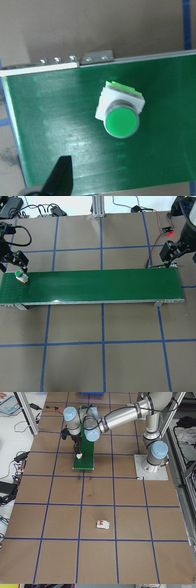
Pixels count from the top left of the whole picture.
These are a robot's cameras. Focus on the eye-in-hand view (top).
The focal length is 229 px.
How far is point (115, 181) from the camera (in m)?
0.26
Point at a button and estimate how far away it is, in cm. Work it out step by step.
Location: (120, 113)
Endpoints: (107, 115), (137, 129)
Apparent size = √((137 − 107)² + (129 − 115)²) = 33 px
Physical size ≈ 3.0 cm
Distance = focal length × physical size ÷ apparent size = 229 × 3.0 ÷ 33 = 20.8 cm
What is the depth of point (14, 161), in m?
0.32
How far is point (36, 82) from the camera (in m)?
0.23
